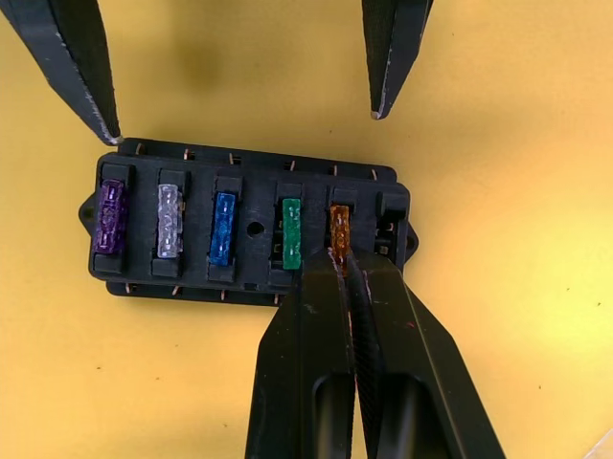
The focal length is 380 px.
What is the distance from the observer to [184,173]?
104mm

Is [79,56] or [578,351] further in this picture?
[578,351]

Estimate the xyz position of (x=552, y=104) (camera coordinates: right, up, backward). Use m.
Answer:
(0.090, 0.045, -0.134)

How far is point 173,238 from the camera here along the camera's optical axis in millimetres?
102

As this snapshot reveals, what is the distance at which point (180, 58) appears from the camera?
0.128 meters

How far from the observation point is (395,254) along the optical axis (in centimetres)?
11.3

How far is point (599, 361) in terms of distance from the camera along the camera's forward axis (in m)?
0.135

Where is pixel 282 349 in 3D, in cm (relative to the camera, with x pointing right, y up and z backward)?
(-0.4, -2.0, -6.2)

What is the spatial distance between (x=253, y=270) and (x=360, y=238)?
33 mm

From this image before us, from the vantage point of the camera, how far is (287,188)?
0.107 metres

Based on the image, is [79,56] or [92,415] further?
[92,415]

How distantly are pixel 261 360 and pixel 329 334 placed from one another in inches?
0.48

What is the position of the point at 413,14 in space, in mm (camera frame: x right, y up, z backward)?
(26, 50, -87)

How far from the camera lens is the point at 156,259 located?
10.3 cm

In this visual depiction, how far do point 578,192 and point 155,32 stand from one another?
161mm

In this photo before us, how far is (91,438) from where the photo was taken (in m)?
0.128

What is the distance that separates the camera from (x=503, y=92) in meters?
0.133

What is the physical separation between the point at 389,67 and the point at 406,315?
6.3cm

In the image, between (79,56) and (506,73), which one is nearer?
(79,56)

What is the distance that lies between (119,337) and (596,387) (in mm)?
172
